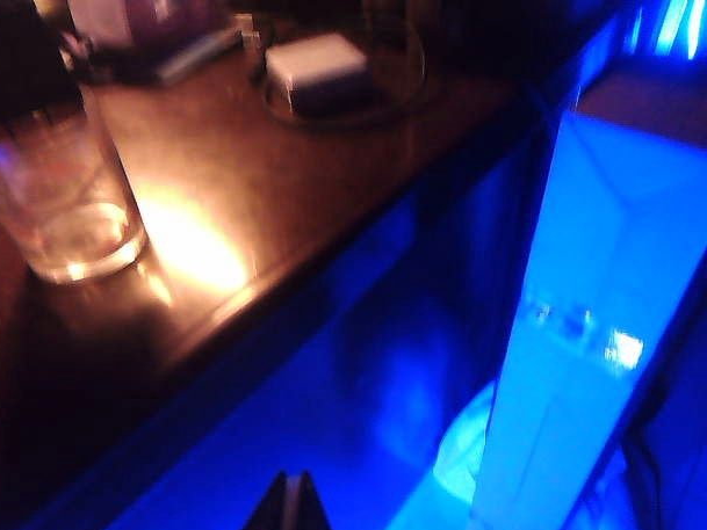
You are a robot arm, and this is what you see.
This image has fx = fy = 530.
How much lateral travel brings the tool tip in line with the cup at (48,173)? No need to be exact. I'd say 15cm to the left.
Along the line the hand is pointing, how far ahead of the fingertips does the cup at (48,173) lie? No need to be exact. The cup at (48,173): 20cm.
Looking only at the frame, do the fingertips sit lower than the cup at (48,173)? Yes.
